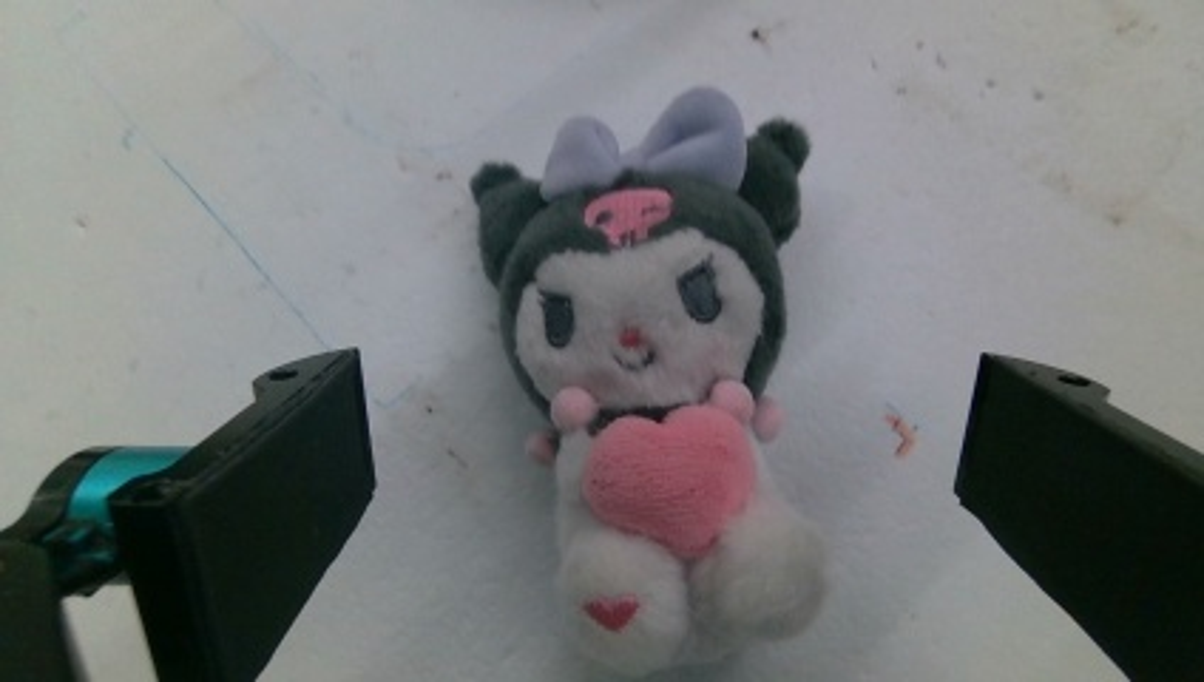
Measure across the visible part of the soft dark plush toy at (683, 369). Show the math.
Physical size ~ 10.6 cm
Endpoints: (633, 150), (746, 643)
Size in the image = sqrt((746 - 633)**2 + (643 - 150)**2) = 506 px
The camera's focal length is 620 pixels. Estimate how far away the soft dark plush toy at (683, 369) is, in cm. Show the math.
Depth = focal length * physical size / size in the image = 620 * 10.6 / 506 = 13.0 cm
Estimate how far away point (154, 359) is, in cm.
18.1
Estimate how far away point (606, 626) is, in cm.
10.0
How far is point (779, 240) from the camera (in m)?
0.157
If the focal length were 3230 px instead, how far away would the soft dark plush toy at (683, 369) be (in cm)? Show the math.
Depth = focal length * physical size / size in the image = 3230 * 10.6 / 506 = 67.7 cm
